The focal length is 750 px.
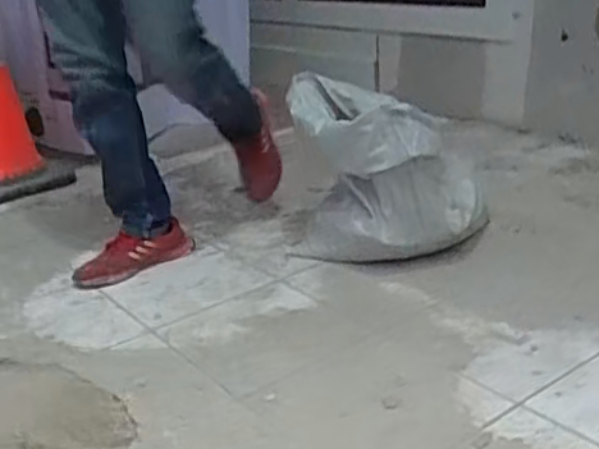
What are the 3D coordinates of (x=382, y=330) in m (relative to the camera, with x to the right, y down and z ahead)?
(0.150, 0.193, 1.371)

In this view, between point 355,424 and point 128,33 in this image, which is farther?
point 128,33

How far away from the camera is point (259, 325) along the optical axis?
1421mm

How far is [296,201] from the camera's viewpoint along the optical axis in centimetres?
199.3

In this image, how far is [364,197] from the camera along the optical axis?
1539mm

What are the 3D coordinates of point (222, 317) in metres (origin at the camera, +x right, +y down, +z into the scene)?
(-0.149, 0.180, 1.446)

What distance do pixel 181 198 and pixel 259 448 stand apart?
1.03m

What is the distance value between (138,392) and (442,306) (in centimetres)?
58.8

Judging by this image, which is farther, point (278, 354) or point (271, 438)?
point (278, 354)

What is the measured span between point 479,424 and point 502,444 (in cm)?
5.4

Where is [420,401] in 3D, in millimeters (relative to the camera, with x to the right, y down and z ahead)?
(186, 272, 1160)

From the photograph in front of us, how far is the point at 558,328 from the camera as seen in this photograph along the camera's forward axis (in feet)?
4.40

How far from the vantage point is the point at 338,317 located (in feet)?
4.73

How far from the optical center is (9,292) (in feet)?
5.34

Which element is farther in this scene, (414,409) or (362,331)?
(362,331)

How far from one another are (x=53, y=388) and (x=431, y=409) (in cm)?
62.0

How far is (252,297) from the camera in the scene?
5.032ft

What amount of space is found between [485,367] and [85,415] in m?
0.65

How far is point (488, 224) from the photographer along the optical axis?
1.75 metres

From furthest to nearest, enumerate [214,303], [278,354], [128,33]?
[128,33], [214,303], [278,354]

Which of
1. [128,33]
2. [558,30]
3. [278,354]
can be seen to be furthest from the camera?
[558,30]

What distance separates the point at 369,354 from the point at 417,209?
1.378 feet

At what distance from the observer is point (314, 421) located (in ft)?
3.70
